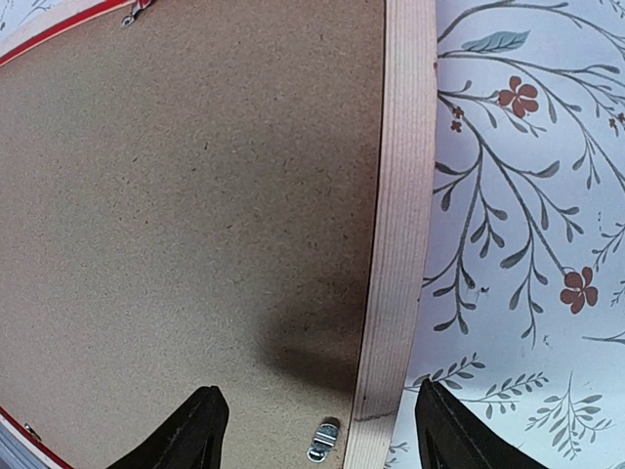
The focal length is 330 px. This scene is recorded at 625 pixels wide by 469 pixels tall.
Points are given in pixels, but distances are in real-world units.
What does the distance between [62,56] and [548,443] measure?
0.32 meters

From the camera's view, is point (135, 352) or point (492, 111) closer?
point (492, 111)

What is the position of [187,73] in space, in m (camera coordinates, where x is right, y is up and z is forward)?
(-0.050, 0.063, 0.116)

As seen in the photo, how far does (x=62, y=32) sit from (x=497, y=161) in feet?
0.76

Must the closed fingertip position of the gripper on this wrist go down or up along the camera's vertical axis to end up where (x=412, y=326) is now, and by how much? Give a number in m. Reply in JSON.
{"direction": "up", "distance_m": 0.024}

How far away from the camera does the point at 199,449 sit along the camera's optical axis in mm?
76

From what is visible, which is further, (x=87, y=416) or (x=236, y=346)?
(x=87, y=416)

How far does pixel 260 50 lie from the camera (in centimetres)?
10.9

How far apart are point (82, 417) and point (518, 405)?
0.773 feet

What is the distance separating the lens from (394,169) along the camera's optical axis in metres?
0.09

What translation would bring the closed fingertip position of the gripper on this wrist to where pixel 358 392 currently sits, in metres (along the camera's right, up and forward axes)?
(0.013, 0.000, 0.008)

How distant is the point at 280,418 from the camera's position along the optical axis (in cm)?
12.0

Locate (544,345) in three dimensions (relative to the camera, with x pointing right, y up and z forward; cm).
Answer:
(8.9, -4.4, 10.3)

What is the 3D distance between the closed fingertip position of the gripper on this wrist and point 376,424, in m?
0.03

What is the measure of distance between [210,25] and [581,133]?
15.0 cm

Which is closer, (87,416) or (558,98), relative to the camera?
(558,98)

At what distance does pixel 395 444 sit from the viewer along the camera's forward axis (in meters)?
0.12

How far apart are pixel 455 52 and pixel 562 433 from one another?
0.548 ft

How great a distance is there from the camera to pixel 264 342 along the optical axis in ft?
0.39

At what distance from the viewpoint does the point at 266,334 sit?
0.386ft

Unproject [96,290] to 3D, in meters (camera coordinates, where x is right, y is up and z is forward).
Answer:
(-0.104, -0.028, 0.134)

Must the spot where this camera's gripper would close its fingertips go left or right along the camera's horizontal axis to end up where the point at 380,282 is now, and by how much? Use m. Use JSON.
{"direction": "right", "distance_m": 0.018}

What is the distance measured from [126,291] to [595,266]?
0.19 meters

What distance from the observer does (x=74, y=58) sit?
130 mm

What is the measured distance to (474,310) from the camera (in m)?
0.11
